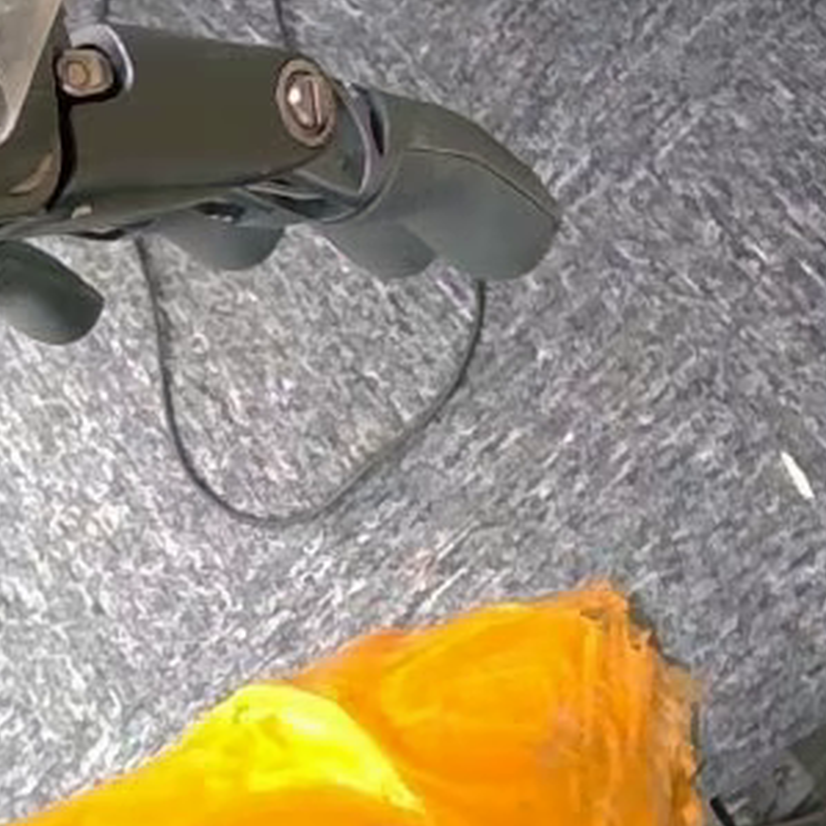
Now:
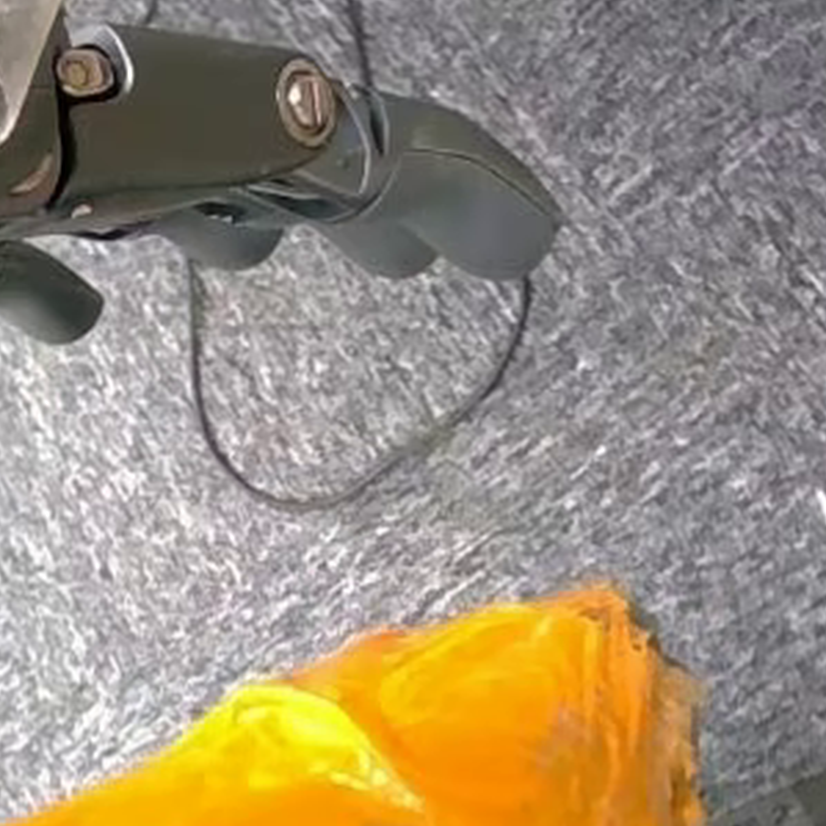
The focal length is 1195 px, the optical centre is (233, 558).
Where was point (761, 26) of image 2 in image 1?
[679, 11]
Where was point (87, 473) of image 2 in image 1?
[70, 513]
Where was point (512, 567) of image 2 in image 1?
[494, 560]
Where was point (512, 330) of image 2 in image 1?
[471, 328]
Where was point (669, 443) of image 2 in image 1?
[634, 423]
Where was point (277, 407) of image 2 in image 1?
[250, 428]
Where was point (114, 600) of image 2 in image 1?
[109, 634]
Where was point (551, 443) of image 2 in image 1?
[519, 435]
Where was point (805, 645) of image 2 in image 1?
[787, 606]
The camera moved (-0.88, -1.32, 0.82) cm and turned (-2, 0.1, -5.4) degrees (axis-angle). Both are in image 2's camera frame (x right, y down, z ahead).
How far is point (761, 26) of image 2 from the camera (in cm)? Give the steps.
Match in image 1: (679, 11)
Lens distortion: small
Corrected for the turn = (679, 11) rotated by (2, -0.1, 5.4) degrees = (736, 6)
Parallax in x = 736 - 761 = -25 px
Pixels from centre = 736 - 233 = 503 px
Depth = (focal length * move right - pixels from centre * move ahead) / parallax = (1195 * (-0.88) - 503 * 0.82) / (-25) = (-1051.6 - 412.46) / (-25) = -1464.06 / (-25) = 58.6 cm
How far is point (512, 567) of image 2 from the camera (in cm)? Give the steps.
Match in image 1: (494, 560)
Lens distortion: small
Corrected for the turn = (494, 560) rotated by (2, -0.1, 5.4) degrees = (492, 543)
Parallax in y = 543 - 567 = -24 px
Pixels from centre = 543 - 558 = -15 px
Depth = (focal length * move down - pixels from centre * move ahead) / parallax = (1195 * (-1.32) - (-15) * 0.82) / (-24) = (-1577.4 - (-12.3)) / (-24) = -1565.1 / (-24) = 65.2 cm
